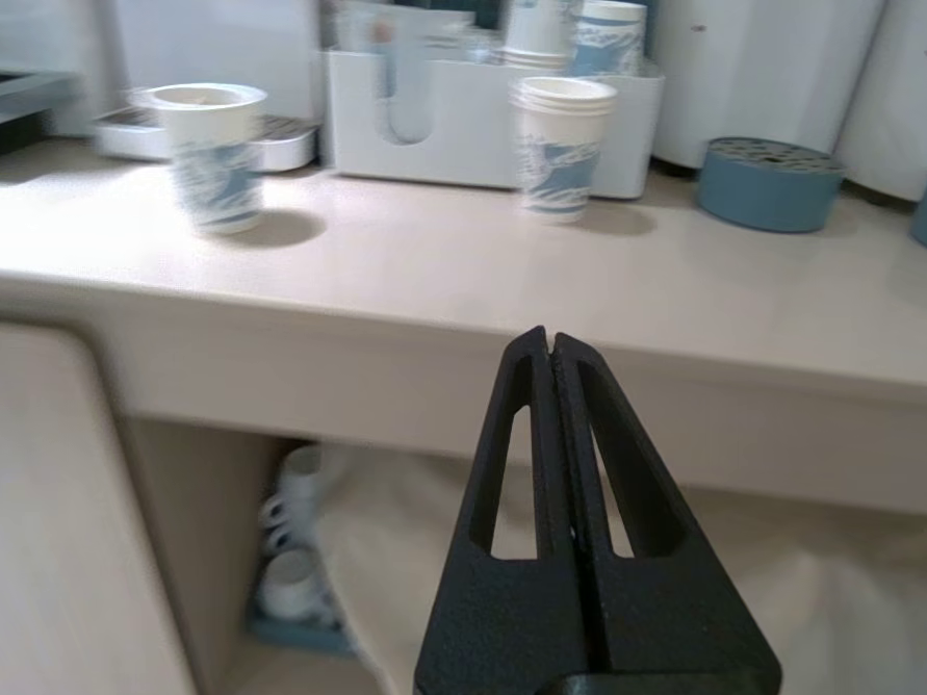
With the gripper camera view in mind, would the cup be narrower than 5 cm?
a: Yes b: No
b

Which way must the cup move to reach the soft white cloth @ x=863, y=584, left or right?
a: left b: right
b

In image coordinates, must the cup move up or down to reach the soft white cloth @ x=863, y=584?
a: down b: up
a

